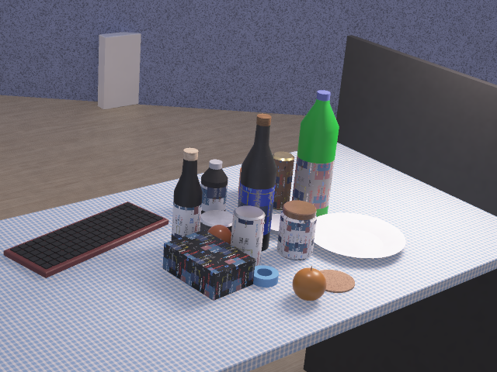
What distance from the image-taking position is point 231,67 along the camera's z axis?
17.032ft

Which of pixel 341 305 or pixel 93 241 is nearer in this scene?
pixel 341 305

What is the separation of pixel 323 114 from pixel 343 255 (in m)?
0.319

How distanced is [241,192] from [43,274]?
0.446 meters

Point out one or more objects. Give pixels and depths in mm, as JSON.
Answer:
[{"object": "can", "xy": [283, 178], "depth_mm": 2154}, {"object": "keyboard", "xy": [85, 239], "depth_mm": 1935}]

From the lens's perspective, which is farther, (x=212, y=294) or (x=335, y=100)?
(x=335, y=100)

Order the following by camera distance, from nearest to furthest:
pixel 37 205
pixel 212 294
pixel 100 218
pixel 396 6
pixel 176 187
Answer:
pixel 212 294
pixel 176 187
pixel 100 218
pixel 37 205
pixel 396 6

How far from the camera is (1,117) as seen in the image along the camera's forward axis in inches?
191.89

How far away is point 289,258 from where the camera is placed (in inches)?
77.11

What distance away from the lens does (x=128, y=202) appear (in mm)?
2118

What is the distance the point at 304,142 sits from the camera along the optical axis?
2.067 m

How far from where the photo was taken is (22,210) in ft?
12.720

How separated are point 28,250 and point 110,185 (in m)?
2.331

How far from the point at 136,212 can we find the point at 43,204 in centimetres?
198.1

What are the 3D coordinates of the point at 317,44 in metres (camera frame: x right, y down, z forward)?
(0.389, -0.802, 5.157)

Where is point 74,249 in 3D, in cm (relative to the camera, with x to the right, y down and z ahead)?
(-36.1, 13.3, 188.7)

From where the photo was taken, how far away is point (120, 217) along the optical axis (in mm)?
2044

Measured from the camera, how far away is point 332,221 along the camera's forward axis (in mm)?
2128
